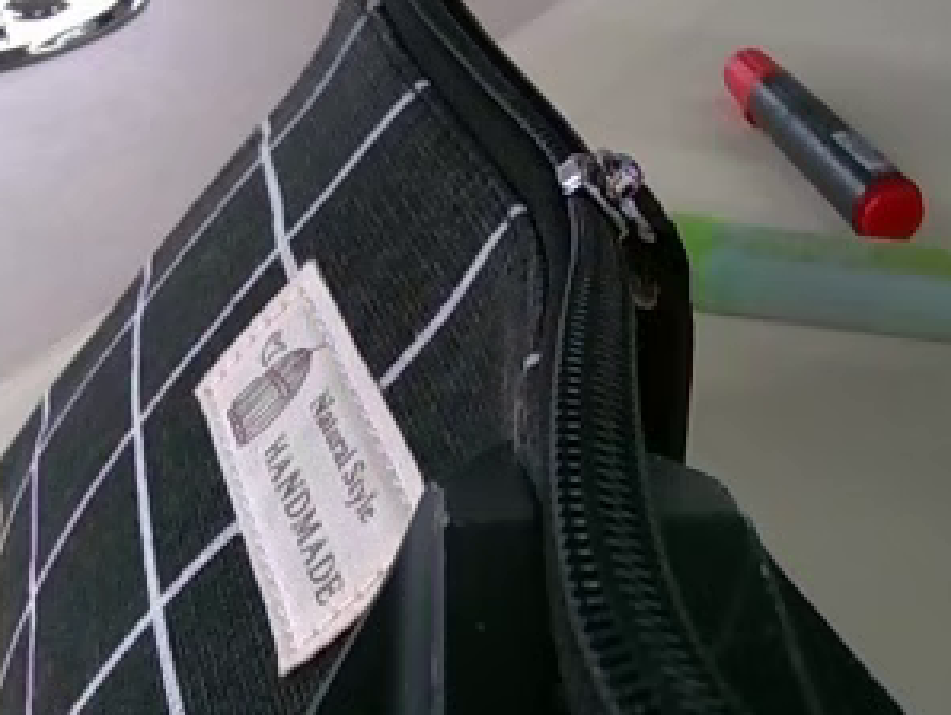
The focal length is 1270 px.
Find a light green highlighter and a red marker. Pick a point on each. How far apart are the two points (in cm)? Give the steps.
Light green highlighter: pixel (751, 269), depth ≈ 29.3 cm
Red marker: pixel (879, 202), depth ≈ 32.0 cm
Difference across the image ≈ 4.4 cm
Depth difference = 32.0 − 29.3 = 2.7 cm
Straight-line distance = √(difference across the image² + depth difference²) = √(4.4² + 2.7²) = 5.2 cm
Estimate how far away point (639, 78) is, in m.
0.430
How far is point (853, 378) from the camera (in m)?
0.273
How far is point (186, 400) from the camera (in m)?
0.190
